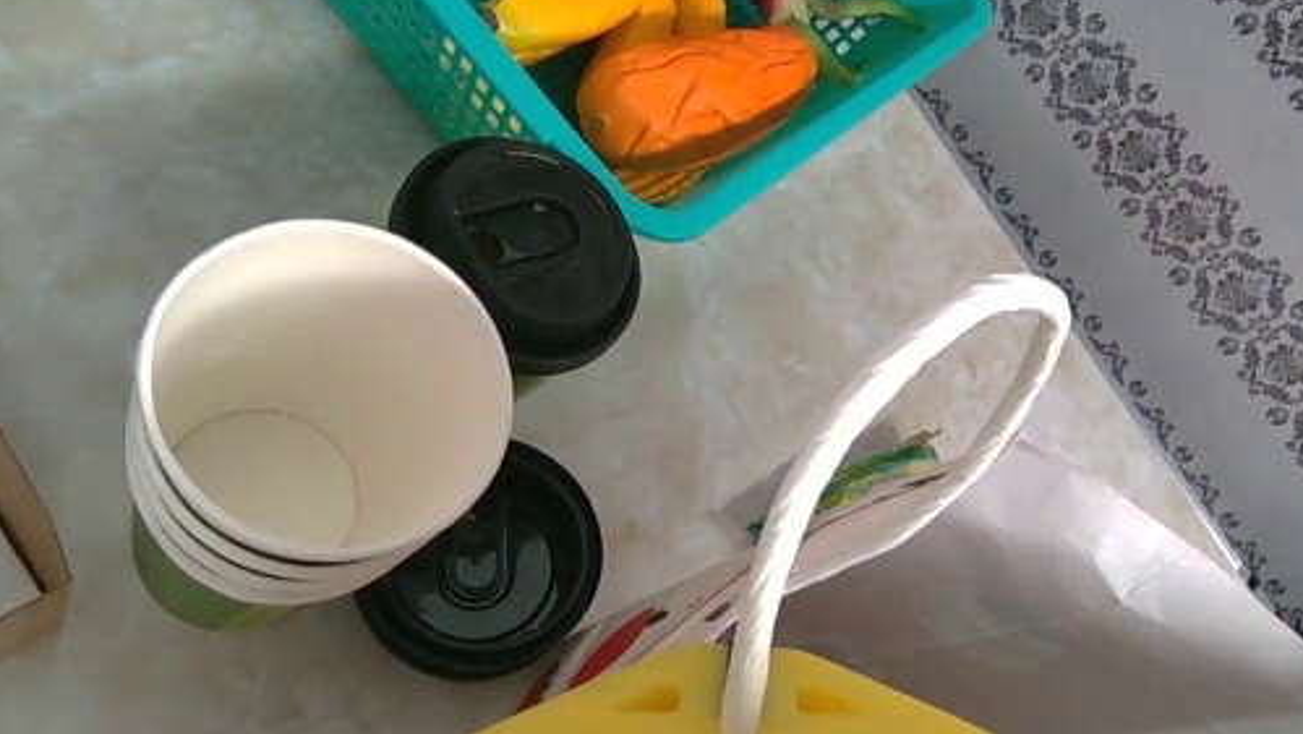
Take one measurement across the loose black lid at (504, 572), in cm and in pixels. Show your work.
Real size ≈ 8.8 cm
Edges: (410, 665), (586, 494)
Size in pixels = sqrt((586 - 410)^2 + (665 - 494)^2) = 245 px
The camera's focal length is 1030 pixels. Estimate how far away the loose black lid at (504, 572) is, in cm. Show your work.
Distance from the camera = focal length * real size / size in pixels = 1030 * 8.8 / 245 = 37.0 cm
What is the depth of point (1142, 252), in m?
0.740
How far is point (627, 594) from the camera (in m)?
0.441
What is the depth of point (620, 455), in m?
0.468
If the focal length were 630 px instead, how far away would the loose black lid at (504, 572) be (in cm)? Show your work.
Distance from the camera = focal length * real size / size in pixels = 630 * 8.8 / 245 = 22.6 cm
